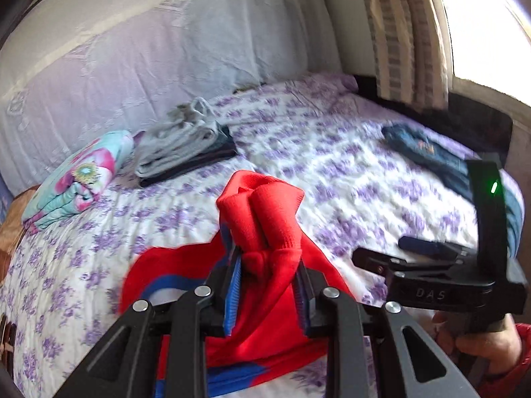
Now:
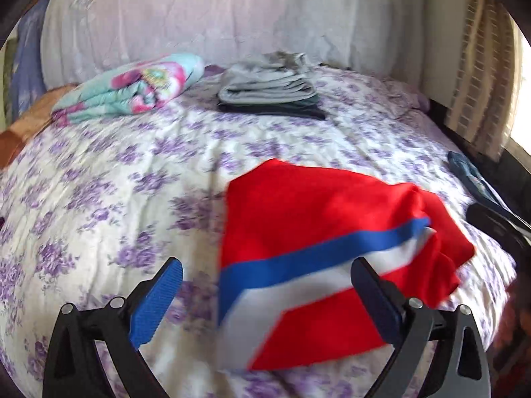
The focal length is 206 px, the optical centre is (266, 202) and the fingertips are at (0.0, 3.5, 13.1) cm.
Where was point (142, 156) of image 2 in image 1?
[86, 258]
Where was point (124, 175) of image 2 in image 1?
[77, 278]
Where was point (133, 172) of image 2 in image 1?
[83, 274]
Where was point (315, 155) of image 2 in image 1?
[210, 210]
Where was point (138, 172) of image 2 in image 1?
[86, 272]
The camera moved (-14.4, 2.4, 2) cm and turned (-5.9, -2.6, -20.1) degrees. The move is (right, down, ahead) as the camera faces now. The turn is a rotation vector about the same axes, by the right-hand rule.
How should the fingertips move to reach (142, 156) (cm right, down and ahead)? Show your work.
Same point in image 1: (86, 258)
Lens distortion: too large to triangulate
Depth by eye ≈ 25.5 cm
Right of the camera ≈ -18.0 cm
Down from the camera ≈ -6.7 cm
Offset = (right, down, depth) − fingertips = (-18.0, -6.7, 25.5) − (0.0, 3.5, 13.1) = (-18.0, -10.2, 12.4) cm
Between the fingers? no
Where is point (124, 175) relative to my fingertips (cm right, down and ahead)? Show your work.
Same point in image 1: (77, 278)
Lens distortion: too large to triangulate
Depth by eye ≈ 21.6 cm
Right of the camera ≈ -18.1 cm
Down from the camera ≈ -3.5 cm
Offset = (right, down, depth) − fingertips = (-18.1, -3.5, 21.6) − (0.0, 3.5, 13.1) = (-18.1, -7.0, 8.5) cm
Between the fingers? no
